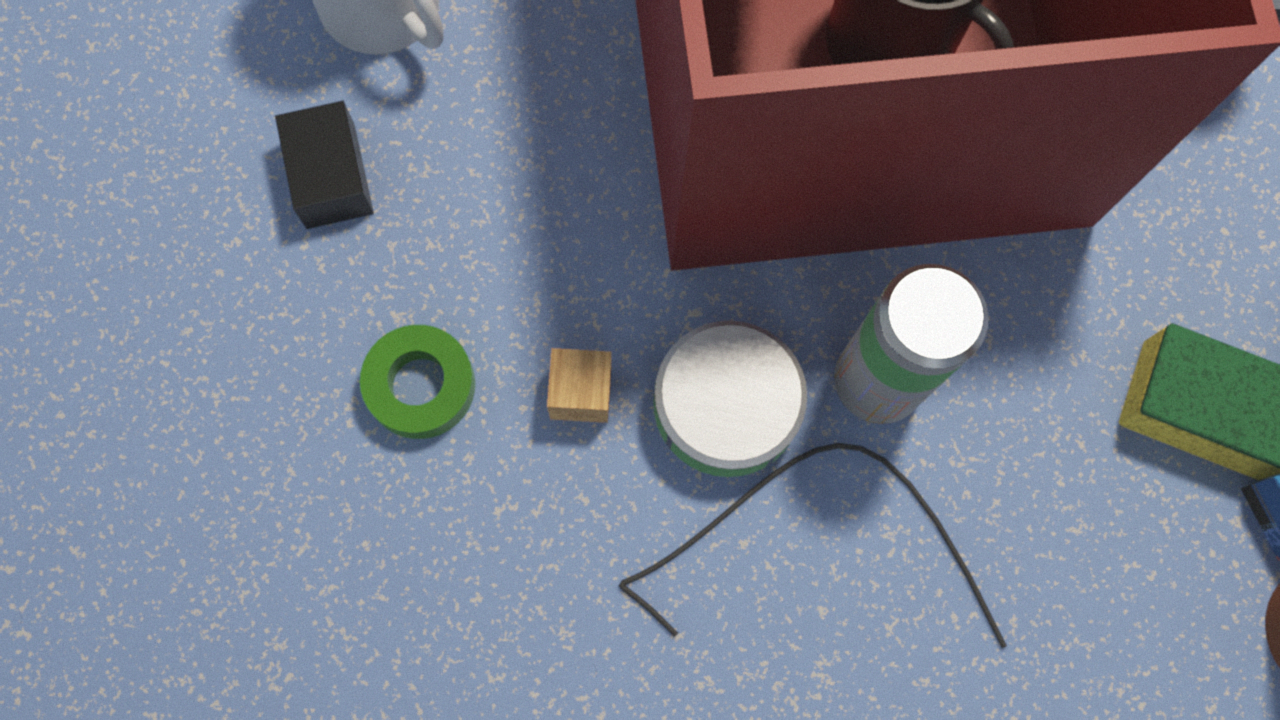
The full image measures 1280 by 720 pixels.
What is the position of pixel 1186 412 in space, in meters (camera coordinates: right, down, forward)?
(0.303, 0.029, 0.679)

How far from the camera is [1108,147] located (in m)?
0.627

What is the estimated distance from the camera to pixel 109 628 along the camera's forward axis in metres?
0.672

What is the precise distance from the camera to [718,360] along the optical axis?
26.89 inches

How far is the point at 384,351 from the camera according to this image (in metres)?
0.697

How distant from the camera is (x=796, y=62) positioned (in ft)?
2.521

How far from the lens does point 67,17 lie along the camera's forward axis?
76.9 centimetres

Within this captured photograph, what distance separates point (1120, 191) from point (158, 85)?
57.9cm

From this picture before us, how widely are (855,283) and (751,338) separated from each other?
88 millimetres

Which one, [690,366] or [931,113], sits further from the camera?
[690,366]

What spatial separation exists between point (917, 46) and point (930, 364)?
0.219m

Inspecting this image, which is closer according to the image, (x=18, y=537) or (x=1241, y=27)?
(x=1241, y=27)

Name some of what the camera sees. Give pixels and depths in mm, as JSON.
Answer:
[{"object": "cube", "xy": [579, 385], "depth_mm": 679}, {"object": "can", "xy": [729, 398], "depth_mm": 677}]

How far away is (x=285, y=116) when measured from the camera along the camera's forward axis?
71.8 cm

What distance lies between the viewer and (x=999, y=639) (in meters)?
0.677

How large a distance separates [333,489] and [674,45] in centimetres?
31.5

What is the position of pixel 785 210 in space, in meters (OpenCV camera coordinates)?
(0.078, -0.081, 0.659)

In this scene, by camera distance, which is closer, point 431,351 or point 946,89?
point 946,89
